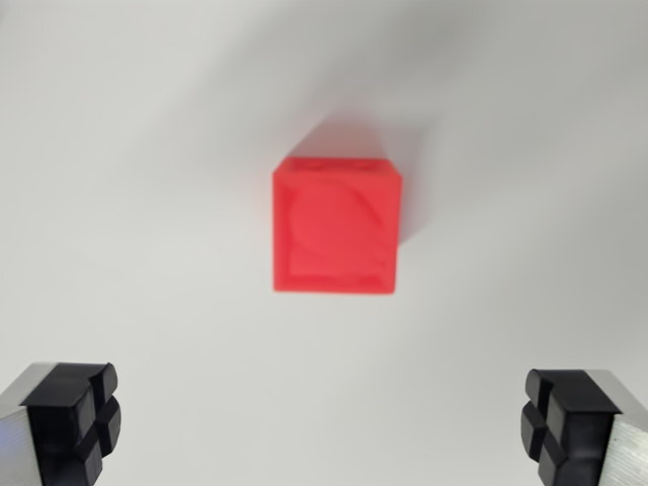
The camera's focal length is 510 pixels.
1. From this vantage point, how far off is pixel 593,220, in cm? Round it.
Approx. 27 centimeters.
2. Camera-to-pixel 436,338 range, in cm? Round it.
Approx. 29 centimeters.
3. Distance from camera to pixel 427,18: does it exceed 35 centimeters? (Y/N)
N.
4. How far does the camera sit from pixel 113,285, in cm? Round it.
Approx. 28 centimeters.
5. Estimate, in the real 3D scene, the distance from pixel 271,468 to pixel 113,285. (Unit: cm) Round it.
Approx. 15 centimeters.
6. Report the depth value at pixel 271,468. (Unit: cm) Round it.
Approx. 32 centimeters.
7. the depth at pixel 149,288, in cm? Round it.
Approx. 28 centimeters.
